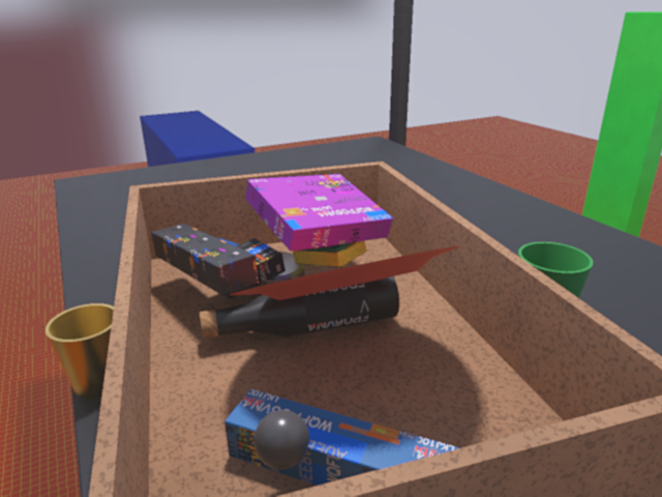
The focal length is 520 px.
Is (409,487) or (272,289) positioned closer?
(409,487)

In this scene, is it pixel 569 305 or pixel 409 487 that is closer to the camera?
pixel 409 487

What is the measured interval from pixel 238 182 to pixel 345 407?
41.7 centimetres

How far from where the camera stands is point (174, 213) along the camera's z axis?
79.0cm

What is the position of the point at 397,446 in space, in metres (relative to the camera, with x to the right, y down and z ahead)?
(0.053, 0.157, 0.414)

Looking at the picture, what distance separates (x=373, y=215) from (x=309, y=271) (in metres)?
0.153

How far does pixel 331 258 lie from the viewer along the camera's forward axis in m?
0.661

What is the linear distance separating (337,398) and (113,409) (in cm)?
23.8

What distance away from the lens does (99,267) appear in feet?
2.603

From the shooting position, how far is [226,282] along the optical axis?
57.4 centimetres

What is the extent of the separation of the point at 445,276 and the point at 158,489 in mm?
420

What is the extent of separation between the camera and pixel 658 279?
2.444 feet

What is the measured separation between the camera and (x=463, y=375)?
55.4 centimetres

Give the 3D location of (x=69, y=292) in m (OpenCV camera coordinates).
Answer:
(-0.364, 0.061, 0.726)

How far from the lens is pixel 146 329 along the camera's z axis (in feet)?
1.919

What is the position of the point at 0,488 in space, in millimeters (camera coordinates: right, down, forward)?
(-966, 700, 1522)

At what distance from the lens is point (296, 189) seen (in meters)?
0.690

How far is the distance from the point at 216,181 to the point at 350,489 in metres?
0.583

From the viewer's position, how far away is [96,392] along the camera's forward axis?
528 millimetres

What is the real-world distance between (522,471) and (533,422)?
0.187 metres
